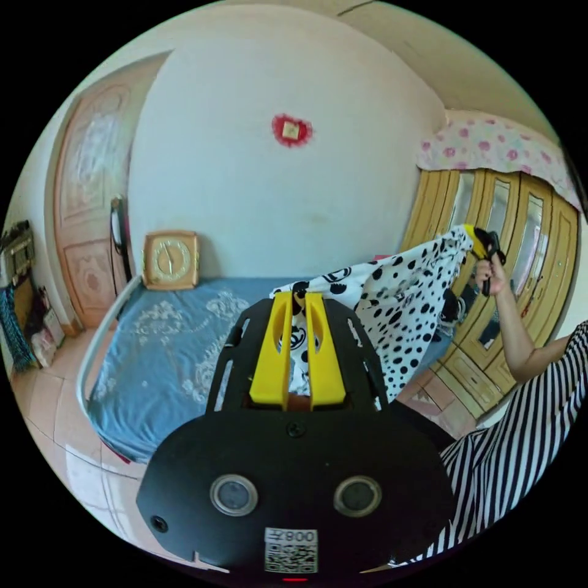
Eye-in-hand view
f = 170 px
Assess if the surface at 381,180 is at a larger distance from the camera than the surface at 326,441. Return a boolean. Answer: True
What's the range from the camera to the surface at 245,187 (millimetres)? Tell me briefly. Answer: Roughly 1126 millimeters.
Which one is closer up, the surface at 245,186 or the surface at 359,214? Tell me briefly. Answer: It's the surface at 245,186.
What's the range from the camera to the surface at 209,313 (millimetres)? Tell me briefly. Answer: Estimated at 1025 millimeters.
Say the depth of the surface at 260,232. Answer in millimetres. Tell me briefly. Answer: Roughly 1358 millimeters.
